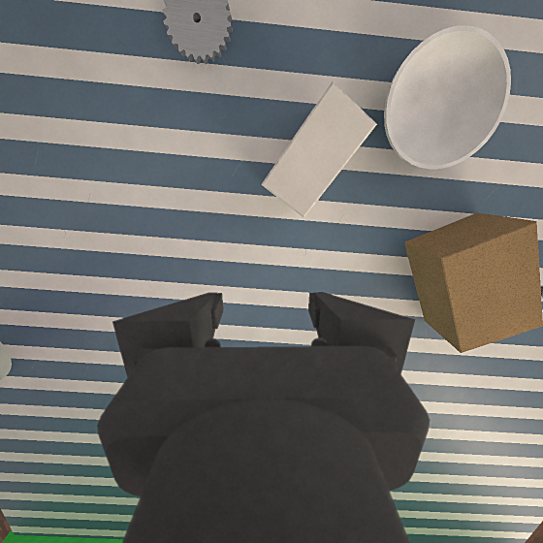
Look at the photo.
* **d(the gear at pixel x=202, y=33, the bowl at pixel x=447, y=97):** 21.0cm
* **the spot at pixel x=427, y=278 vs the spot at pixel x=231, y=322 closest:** the spot at pixel x=427, y=278
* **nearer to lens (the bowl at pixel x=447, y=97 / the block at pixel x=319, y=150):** the block
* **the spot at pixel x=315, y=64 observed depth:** 20.1cm
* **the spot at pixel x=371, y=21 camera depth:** 19.1cm
